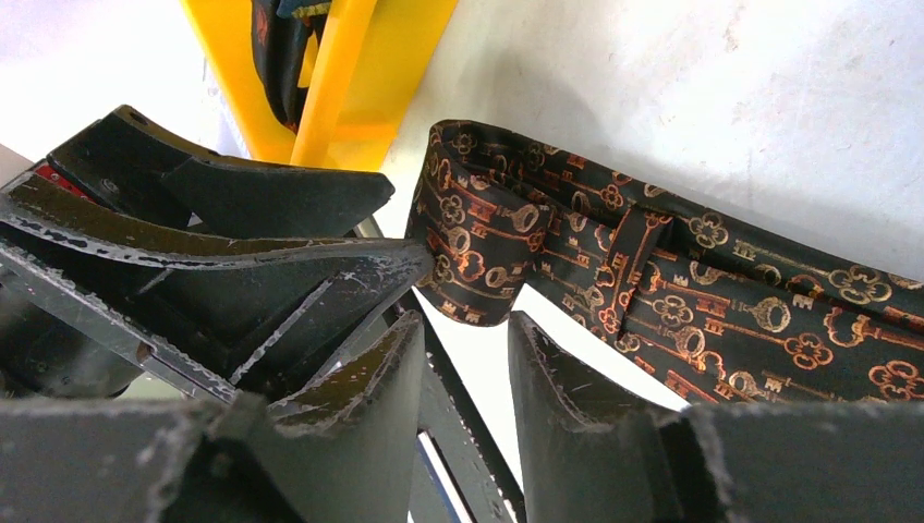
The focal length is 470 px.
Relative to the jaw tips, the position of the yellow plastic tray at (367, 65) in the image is higher.
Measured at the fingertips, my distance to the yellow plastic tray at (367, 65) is 0.125 metres.
